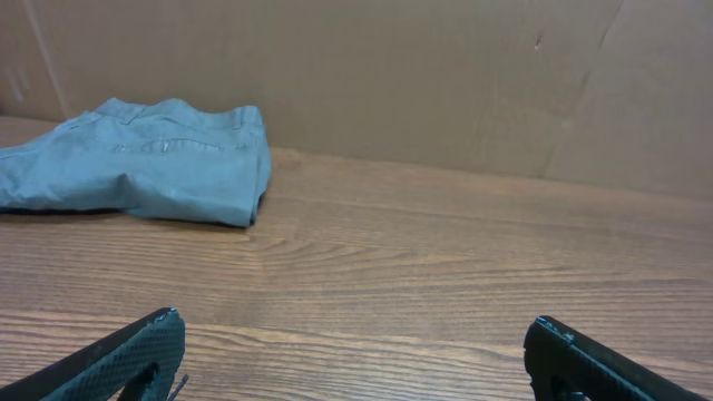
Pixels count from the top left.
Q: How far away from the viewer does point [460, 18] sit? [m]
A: 0.504
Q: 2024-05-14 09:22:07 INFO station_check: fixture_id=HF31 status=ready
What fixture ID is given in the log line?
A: HF31
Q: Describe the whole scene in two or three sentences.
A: A folded blue piece of fabric lies at the left on a brown wood-grain surface, and the rest of the surface is mostly empty. A plain brownish wall or panel stands behind it. Two dark gripper fingers reach in from the bottom left and bottom right corners.
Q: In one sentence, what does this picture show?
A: It shows a folded blue cloth on a wood-grain surface in front of a plain brownish panel, seen from between two dark gripper fingers.
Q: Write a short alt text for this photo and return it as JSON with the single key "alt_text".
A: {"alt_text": "Folded blue cloth on a wood-grain surface, with dark gripper fingers at the bottom corners"}
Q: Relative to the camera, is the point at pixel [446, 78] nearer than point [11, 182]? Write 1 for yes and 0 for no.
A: 0
